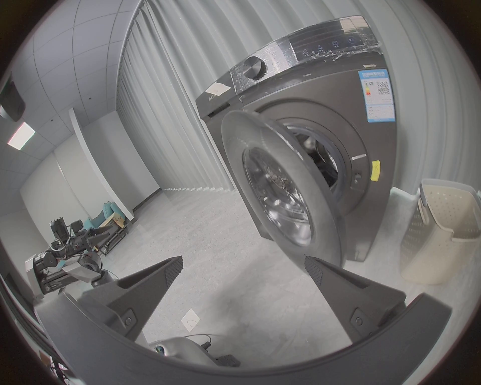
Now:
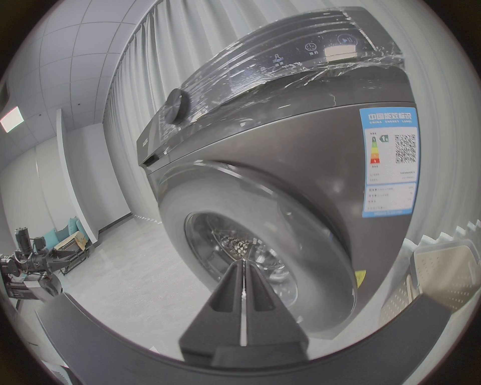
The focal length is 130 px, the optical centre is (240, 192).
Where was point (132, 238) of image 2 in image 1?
[169, 207]
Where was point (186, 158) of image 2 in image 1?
[260, 100]
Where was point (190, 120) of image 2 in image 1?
[267, 76]
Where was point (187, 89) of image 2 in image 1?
[261, 58]
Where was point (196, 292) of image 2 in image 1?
[241, 235]
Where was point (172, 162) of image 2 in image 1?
[246, 105]
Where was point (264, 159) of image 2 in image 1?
[315, 95]
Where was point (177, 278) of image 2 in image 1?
[222, 227]
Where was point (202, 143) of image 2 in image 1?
[275, 89]
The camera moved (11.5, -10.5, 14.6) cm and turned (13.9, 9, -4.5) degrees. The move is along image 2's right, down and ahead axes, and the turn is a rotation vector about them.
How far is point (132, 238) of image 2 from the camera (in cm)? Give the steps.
Match in image 1: (169, 207)
Lens distortion: too large to triangulate
Estimated depth: about 164.9 cm
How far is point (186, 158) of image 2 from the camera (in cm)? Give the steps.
Match in image 1: (260, 100)
Lens distortion: too large to triangulate
Estimated depth: about 21.8 cm
